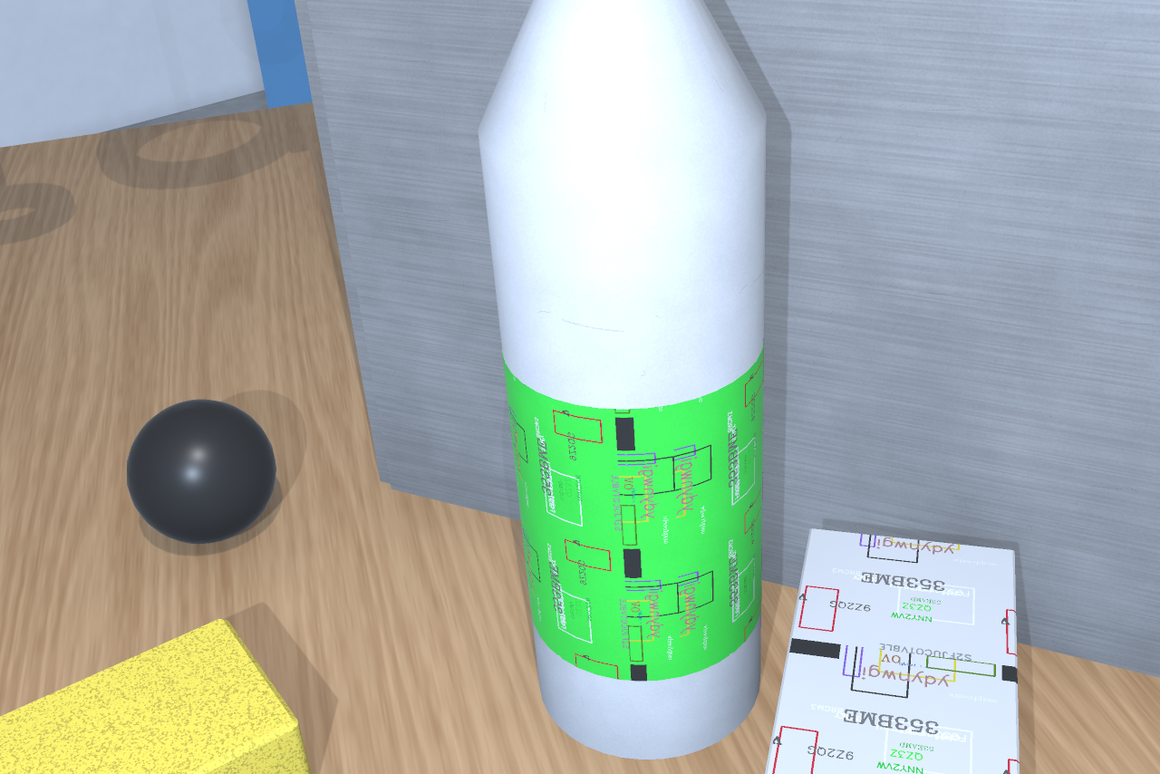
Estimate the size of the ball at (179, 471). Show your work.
Actual size: about 6.5 cm
Endpoints: (127, 471), (275, 471)
Apparent size = 275 - 127 = 148 px
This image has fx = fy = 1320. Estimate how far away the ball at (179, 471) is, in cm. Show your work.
Depth = focal length * actual size / apparent size = 1320 * 6.5 / 148 = 58.0 cm
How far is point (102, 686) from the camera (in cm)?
48.6
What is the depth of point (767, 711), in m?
0.51
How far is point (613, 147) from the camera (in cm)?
36.6
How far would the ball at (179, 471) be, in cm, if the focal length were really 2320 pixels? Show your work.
Depth = focal length * actual size / apparent size = 2320 * 6.5 / 148 = 101.9 cm
